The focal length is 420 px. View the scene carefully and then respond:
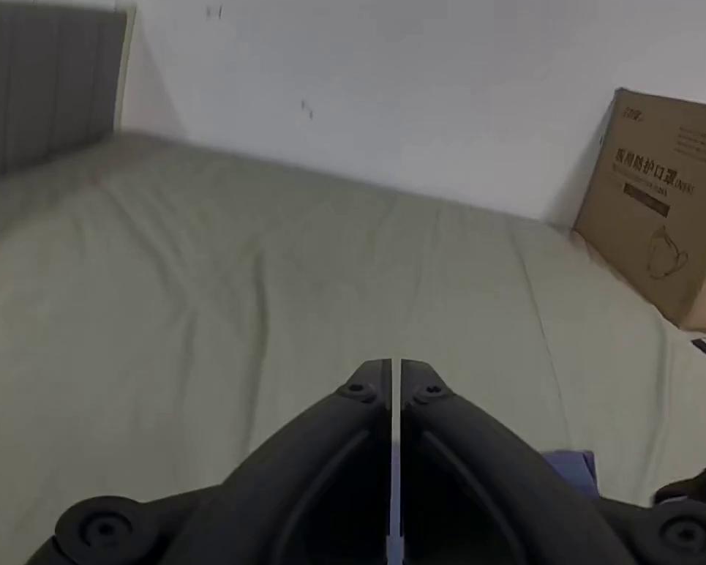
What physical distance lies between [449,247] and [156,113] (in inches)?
37.00

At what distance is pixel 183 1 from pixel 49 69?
46.7 centimetres

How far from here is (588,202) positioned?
1170mm

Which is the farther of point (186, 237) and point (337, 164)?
point (337, 164)

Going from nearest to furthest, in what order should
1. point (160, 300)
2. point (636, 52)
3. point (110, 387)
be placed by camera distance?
point (110, 387) → point (160, 300) → point (636, 52)

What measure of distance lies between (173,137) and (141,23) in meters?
0.36

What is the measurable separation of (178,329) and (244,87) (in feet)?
2.79

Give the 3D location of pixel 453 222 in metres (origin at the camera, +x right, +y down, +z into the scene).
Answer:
(0.252, -0.147, 1.019)

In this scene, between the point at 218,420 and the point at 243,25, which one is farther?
the point at 243,25

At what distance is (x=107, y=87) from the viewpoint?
3.135ft

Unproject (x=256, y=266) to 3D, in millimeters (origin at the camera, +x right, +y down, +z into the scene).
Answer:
(-148, -22, 633)

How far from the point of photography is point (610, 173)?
41.86 inches

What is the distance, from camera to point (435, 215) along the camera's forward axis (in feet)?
3.40

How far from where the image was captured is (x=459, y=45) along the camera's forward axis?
3.222 feet

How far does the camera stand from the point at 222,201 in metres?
0.81

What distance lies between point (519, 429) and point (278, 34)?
42.58 inches

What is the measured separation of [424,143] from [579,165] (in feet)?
1.70

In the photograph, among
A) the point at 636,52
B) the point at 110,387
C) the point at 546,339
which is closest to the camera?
the point at 110,387

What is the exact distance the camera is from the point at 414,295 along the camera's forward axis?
66.0 centimetres

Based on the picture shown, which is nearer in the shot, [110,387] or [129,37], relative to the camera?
[110,387]

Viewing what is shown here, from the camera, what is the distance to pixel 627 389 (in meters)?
0.52

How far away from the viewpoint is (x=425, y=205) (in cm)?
109.5

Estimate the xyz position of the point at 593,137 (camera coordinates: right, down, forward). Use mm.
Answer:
(757, -430, 1097)
